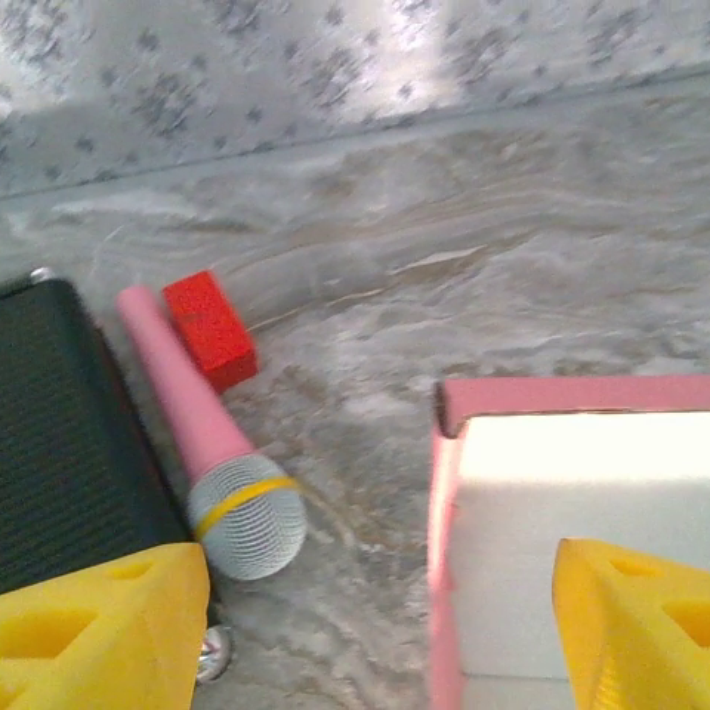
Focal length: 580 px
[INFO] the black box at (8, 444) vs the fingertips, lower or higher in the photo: Higher
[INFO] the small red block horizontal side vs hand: Left
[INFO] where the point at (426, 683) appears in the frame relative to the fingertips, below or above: Below
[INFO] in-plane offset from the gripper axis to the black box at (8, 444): Left: 15.2 cm and down: 6.4 cm
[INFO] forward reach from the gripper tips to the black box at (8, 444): 12.8 cm
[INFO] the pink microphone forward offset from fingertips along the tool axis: 14.1 cm
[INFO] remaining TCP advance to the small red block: 21.9 cm
